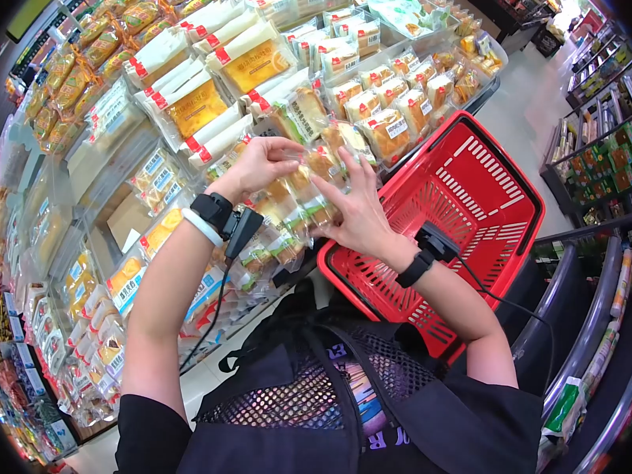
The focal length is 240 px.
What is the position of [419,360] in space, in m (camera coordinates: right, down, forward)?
(0.159, 0.191, 0.318)

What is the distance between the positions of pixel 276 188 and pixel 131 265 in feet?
1.01

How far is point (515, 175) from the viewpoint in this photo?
39.7 cm

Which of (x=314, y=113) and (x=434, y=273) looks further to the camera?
(x=314, y=113)

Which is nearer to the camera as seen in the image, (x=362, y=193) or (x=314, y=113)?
(x=362, y=193)

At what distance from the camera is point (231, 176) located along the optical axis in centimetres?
27.9

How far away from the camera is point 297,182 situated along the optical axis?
14.12 inches

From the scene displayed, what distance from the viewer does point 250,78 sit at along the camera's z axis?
13.81 inches

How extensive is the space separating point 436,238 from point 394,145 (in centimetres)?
22.5

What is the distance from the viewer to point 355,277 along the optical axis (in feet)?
1.90

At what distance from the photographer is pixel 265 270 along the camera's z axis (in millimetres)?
345

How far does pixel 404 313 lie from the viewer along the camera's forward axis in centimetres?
59.5

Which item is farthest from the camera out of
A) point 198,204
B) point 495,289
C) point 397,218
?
point 397,218

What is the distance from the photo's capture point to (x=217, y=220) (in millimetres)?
277

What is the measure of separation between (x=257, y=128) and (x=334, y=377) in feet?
1.35

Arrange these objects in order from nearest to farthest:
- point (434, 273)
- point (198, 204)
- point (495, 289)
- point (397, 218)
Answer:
1. point (198, 204)
2. point (434, 273)
3. point (495, 289)
4. point (397, 218)

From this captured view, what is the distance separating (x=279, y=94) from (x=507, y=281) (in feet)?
1.83

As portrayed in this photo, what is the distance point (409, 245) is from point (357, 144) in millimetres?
196

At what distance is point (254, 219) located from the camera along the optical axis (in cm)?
31.0

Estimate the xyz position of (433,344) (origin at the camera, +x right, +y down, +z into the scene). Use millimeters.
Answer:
(234, 215, 412)

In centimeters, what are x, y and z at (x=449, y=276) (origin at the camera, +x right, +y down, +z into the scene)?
(17.6, 5.3, 28.5)

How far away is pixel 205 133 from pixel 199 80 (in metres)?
0.10
